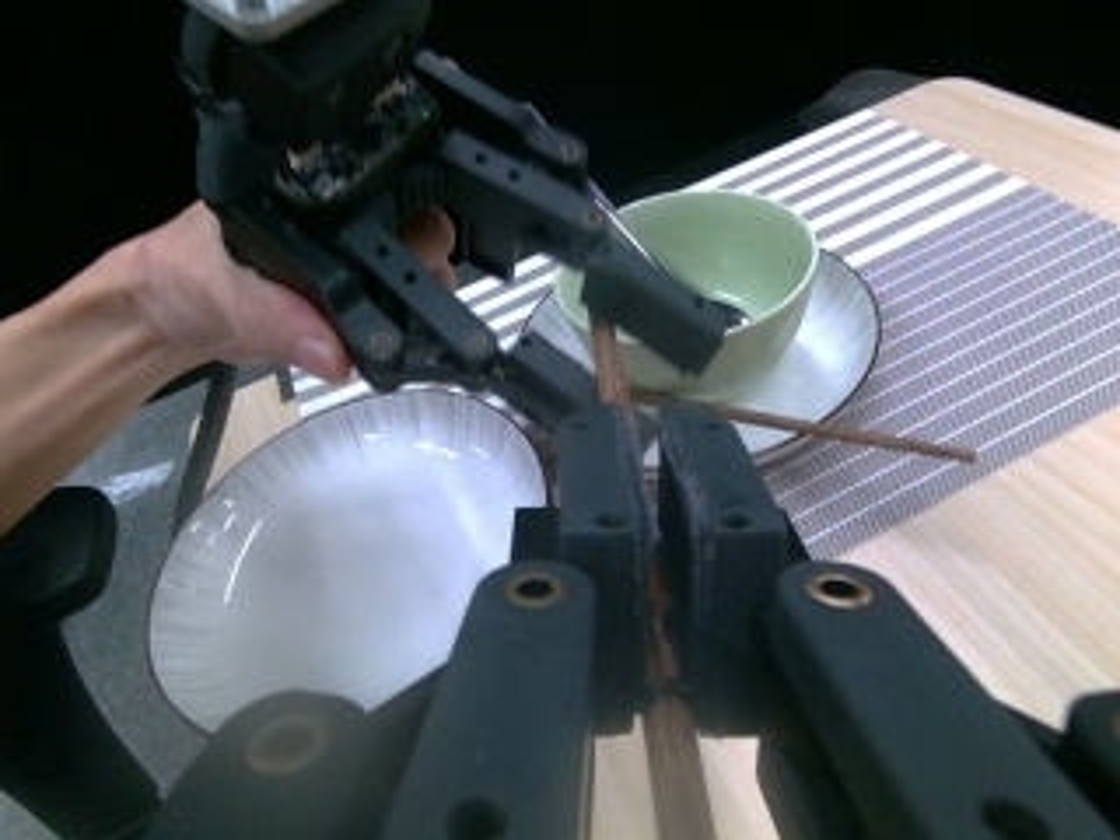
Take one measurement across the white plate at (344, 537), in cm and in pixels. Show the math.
Real size ≈ 17.9 cm
Opposite edges: (160, 678), (528, 442)
Size in pixels = √((528 - 160)² + (678 - 442)²) = 437 px
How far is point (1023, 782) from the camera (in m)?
0.048
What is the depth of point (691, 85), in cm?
146.7
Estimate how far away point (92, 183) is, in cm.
108.7
